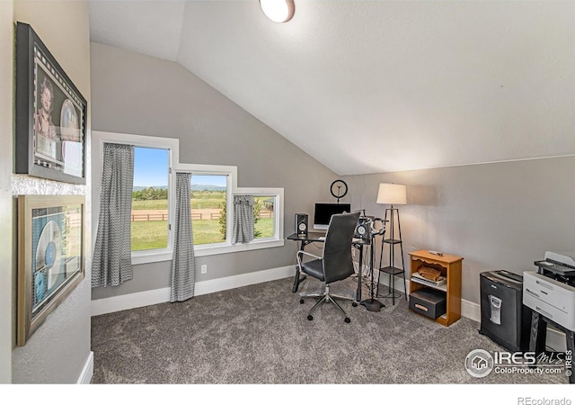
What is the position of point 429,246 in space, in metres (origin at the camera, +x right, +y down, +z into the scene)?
(1.77, 0.55, 3.00)

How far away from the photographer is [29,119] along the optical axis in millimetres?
899

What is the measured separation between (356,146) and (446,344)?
7.52 feet

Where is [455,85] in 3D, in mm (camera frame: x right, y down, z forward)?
(1272, -890, 1817)

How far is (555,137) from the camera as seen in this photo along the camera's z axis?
6.21 feet

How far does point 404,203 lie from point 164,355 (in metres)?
2.93

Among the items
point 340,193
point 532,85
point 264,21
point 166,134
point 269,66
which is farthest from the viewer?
point 340,193

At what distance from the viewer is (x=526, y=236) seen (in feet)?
7.29

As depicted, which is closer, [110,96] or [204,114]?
[110,96]

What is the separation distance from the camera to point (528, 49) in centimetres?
144

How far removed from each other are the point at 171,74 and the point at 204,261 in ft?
7.81

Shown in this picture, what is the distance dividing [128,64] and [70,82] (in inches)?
68.2

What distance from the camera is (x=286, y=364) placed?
187 centimetres

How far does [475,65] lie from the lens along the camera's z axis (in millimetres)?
1633

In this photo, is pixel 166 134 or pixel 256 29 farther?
pixel 166 134

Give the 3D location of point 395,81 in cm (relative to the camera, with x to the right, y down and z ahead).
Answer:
(90, -101, 199)

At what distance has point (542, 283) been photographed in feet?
5.74

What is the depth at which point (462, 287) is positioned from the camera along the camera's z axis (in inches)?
104

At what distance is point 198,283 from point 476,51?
3498 mm

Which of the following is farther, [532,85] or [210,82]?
[210,82]

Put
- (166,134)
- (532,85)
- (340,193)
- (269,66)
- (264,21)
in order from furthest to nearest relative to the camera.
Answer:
(340,193) > (166,134) > (269,66) > (264,21) > (532,85)

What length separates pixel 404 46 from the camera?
1709 mm

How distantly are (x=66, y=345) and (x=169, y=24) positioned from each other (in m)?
2.77
